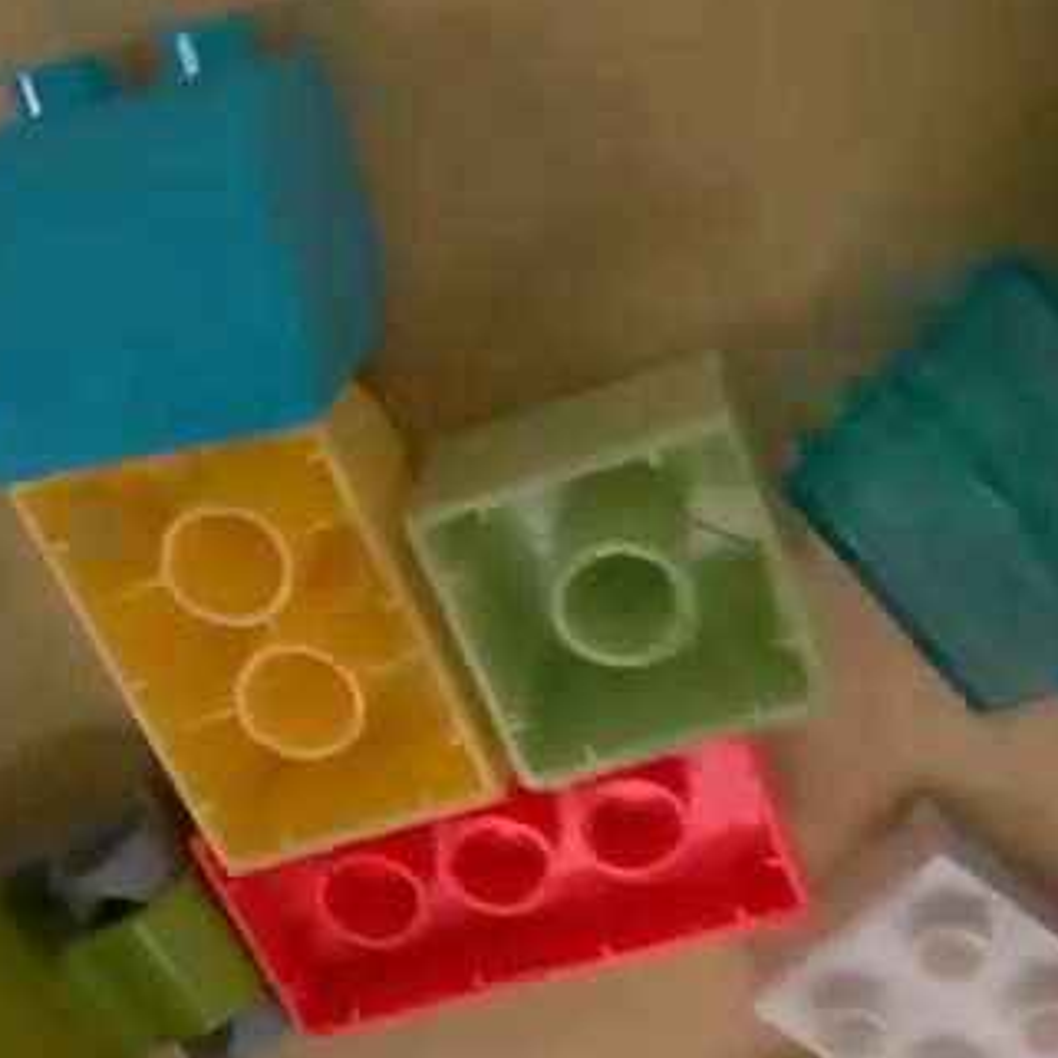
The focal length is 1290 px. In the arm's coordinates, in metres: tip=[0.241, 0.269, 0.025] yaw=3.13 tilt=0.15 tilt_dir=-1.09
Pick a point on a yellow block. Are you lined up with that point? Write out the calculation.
Yellow block: at (232, 617)
Where the gripper would land: (550, 643)
Error right in the picture ~ -0.031 m
Error up in the picture ~ 0.004 m
Picture right, in the arm's axes = (cos(yaw), sin(yaw)) = (cos(3.13), sin(3.13)) = (-1.000, 0.012)
Picture up, in the arm's axes = (-sin(yaw), cos(yaw)) = (-0.012, -1.000)
Move = error right * picture right + error up * picture up = -0.031 * (-1.000, 0.012) + 0.004 * (-0.012, -1.000) = (0.031, -0.004) m
New position = tip + move = (0.241, 0.269) + (0.031, -0.004) = (0.272, 0.265) m
Length of the move = sqrt(0.031**2 + (-0.004)**2) = 0.031 m
Lined up (within 0.02 m)? 0.031 >= 0.02, so no
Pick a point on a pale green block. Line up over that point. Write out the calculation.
Pale green block: at (624, 581)
Where the gripper would land: (550, 643)
Error right in the picture ~ 0.007 m
Error up in the picture ~ 0.006 m
Picture right, in the arm's axes = (cos(yaw), sin(yaw)) = (cos(3.13), sin(3.13)) = (-1.000, 0.012)
Picture up, in the arm's axes = (-sin(yaw), cos(yaw)) = (-0.012, -1.000)
Move = error right * picture right + error up * picture up = 0.007 * (-1.000, 0.012) + 0.006 * (-0.012, -1.000) = (-0.007, -0.006) m
New position = tip + move = (0.241, 0.269) + (-0.007, -0.006) = (0.234, 0.263) m
Length of the move = sqrt((-0.007)**2 + (-0.006)**2) = 0.009 m
Lined up before moving (within 0.02 m)? 0.009 < 0.02, so yes
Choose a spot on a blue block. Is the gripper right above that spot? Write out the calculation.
Blue block: at (146, 271)
Where the gripper would land: (550, 643)
Error right in the picture ~ -0.034 m
Error up in the picture ~ 0.040 m
Picture right, in the arm's axes = (cos(yaw), sin(yaw)) = (cos(3.13), sin(3.13)) = (-1.000, 0.012)
Picture up, in the arm's axes = (-sin(yaw), cos(yaw)) = (-0.012, -1.000)
Move = error right * picture right + error up * picture up = -0.034 * (-1.000, 0.012) + 0.040 * (-0.012, -1.000) = (0.034, -0.040) m
New position = tip + move = (0.241, 0.269) + (0.034, -0.040) = (0.275, 0.229) m
Length of the move = sqrt(0.034**2 + (-0.040)**2) = 0.052 m
Lined up (within 0.02 m)? 0.052 >= 0.02, so no
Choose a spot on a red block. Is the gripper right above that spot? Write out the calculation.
Red block: at (509, 878)
Where the gripper would land: (550, 643)
Error right in the picture ~ -0.006 m
Error up in the picture ~ -0.038 m
Picture right, in the arm's axes = (cos(yaw), sin(yaw)) = (cos(3.13), sin(3.13)) = (-1.000, 0.012)
Picture up, in the arm's axes = (-sin(yaw), cos(yaw)) = (-0.012, -1.000)
Move = error right * picture right + error up * picture up = -0.006 * (-1.000, 0.012) + (-0.038) * (-0.012, -1.000) = (0.006, 0.038) m
New position = tip + move = (0.241, 0.269) + (0.006, 0.038) = (0.247, 0.307) m
Length of the move = sqrt(0.006**2 + 0.038**2) = 0.038 m
Lined up (within 0.02 m)? 0.038 >= 0.02, so no
